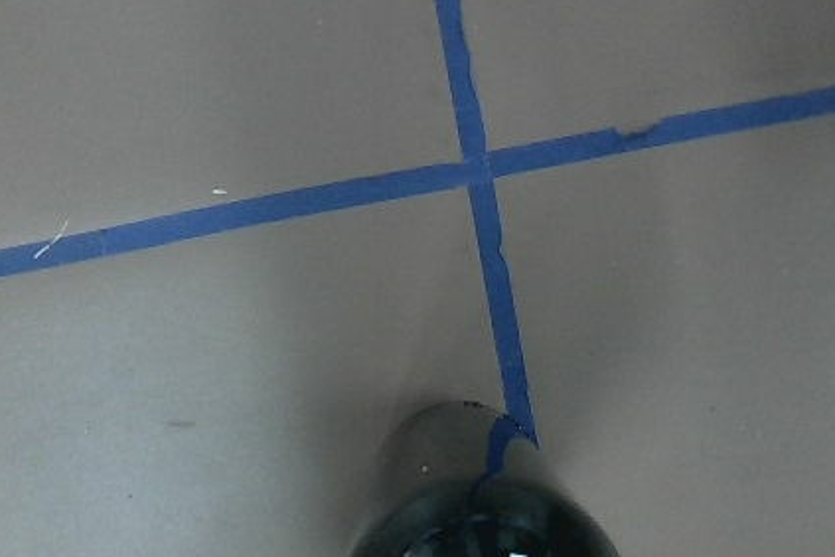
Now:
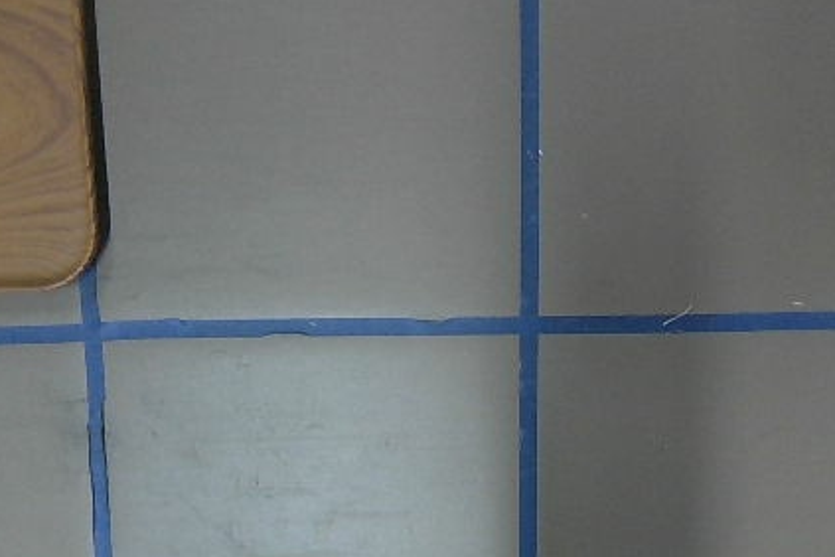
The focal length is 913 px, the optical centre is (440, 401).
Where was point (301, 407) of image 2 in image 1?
out of view
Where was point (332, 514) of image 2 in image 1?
out of view
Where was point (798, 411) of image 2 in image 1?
[261, 346]
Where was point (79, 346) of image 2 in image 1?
out of view
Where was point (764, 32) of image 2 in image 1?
out of view
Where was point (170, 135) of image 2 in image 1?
out of view
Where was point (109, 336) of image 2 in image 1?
out of view
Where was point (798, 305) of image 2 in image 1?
[221, 194]
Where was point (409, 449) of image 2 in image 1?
out of view
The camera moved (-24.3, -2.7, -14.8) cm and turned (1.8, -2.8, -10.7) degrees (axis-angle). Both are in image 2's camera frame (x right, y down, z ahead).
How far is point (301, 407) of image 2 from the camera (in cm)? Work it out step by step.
In image 1: out of view, so can't triangulate
Depth ~ 50.7 cm
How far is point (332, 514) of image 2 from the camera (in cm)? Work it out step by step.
In image 1: out of view, so can't triangulate
Depth ~ 51.4 cm
